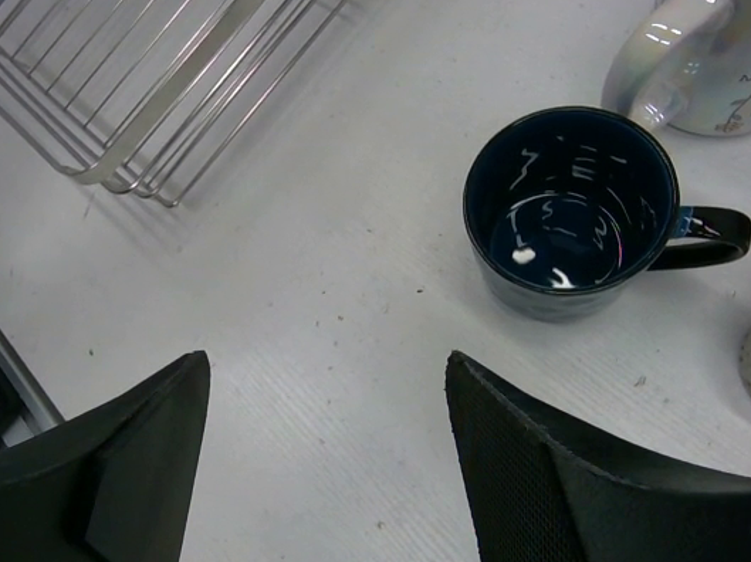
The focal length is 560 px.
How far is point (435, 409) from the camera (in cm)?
32.1
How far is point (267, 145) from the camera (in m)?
0.40
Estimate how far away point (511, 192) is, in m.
0.30
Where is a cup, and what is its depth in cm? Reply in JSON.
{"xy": [571, 195], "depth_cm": 31.0}
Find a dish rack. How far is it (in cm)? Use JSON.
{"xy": [134, 53], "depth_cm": 46.5}
